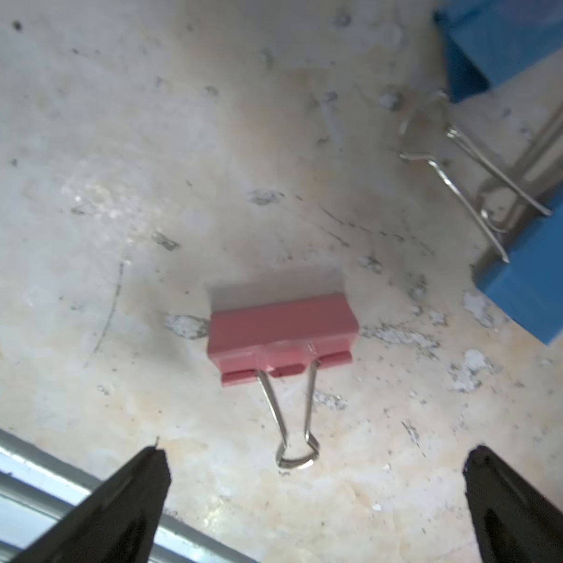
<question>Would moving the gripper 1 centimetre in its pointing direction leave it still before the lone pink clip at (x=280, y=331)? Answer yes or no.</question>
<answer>Yes</answer>
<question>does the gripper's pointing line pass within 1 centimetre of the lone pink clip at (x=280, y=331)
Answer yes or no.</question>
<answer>No</answer>
